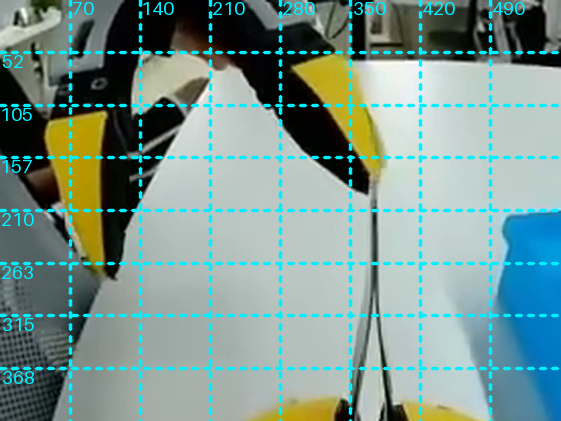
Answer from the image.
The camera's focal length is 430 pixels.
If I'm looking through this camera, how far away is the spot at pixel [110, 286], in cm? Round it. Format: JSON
{"estimate_cm": 28}
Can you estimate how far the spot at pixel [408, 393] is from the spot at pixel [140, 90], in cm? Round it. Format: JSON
{"estimate_cm": 335}
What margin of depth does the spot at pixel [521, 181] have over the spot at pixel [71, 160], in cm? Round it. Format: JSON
{"estimate_cm": 22}
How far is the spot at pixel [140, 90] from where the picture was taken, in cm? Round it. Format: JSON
{"estimate_cm": 315}
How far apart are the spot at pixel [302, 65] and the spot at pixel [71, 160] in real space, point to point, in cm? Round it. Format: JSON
{"estimate_cm": 8}
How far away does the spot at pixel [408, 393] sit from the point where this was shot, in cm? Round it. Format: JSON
{"estimate_cm": 19}
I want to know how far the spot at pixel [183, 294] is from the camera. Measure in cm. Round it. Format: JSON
{"estimate_cm": 27}
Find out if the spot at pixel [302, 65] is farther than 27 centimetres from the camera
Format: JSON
{"estimate": false}
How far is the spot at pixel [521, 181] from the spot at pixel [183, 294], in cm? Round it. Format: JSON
{"estimate_cm": 29}
